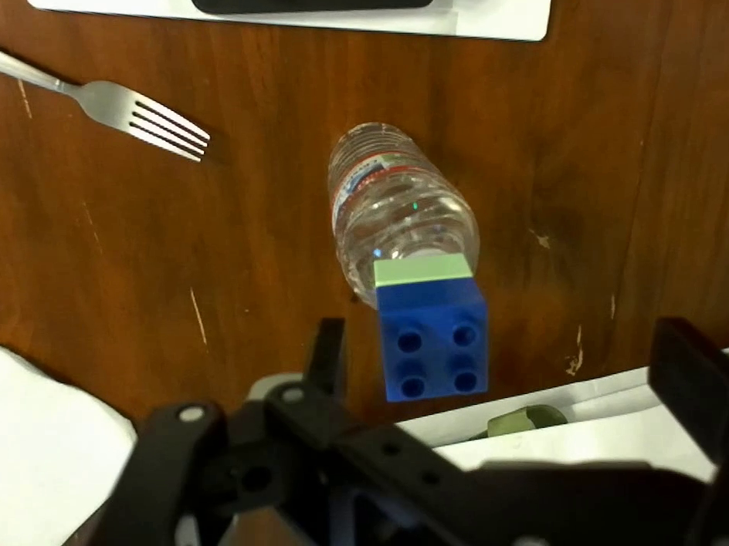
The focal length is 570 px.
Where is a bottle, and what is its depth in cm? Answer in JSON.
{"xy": [402, 215], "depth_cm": 22.3}
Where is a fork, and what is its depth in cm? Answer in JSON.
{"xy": [114, 105], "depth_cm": 34.1}
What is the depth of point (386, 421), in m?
0.474
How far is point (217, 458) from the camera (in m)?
0.106
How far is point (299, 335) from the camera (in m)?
0.427
